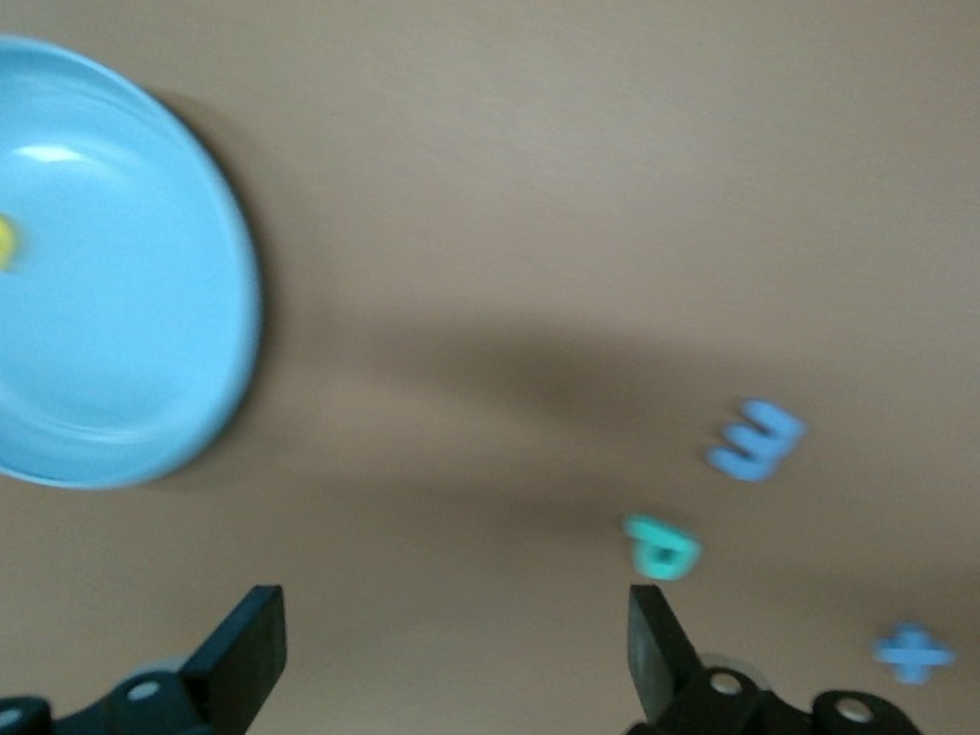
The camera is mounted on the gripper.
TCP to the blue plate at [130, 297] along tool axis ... 12.4 centimeters.
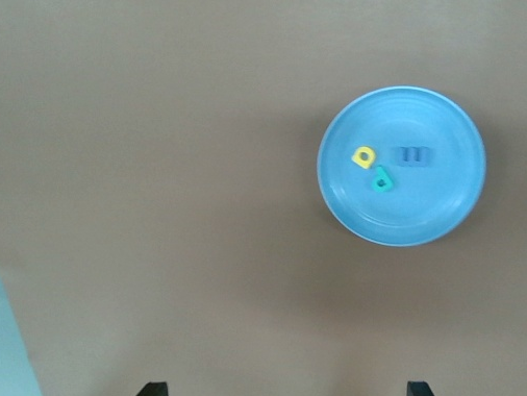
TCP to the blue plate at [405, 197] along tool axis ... 36.0 centimeters.
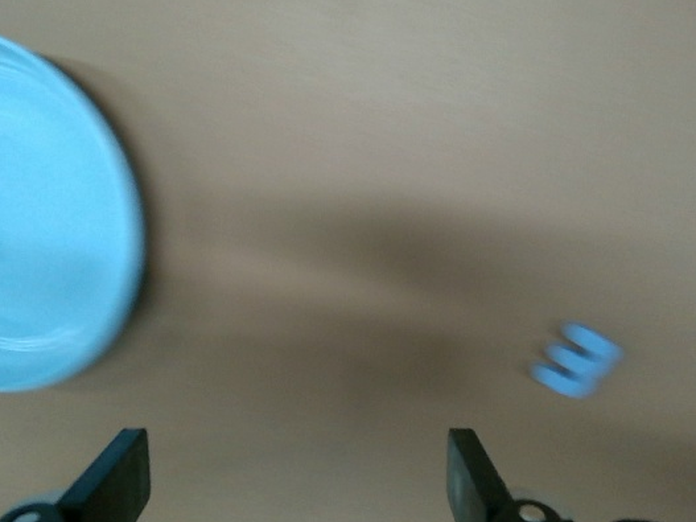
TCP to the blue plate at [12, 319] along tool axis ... 13.8 centimeters.
